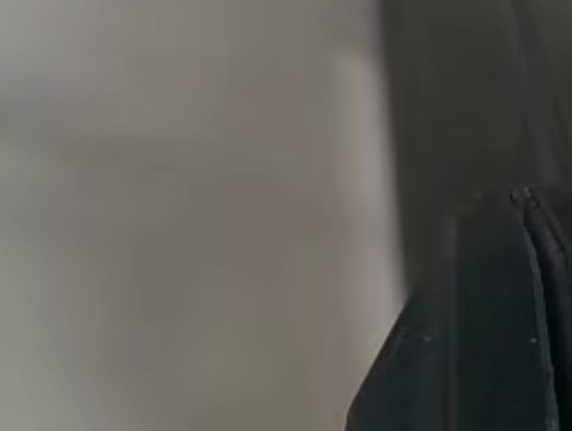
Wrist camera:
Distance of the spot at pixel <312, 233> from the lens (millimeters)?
approx. 183mm
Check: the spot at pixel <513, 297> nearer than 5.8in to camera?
yes
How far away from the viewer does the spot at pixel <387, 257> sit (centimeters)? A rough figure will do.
approx. 19cm
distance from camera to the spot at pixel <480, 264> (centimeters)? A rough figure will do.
approx. 7cm
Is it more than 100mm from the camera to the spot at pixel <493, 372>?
no
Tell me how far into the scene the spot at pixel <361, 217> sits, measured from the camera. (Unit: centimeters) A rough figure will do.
approx. 19cm
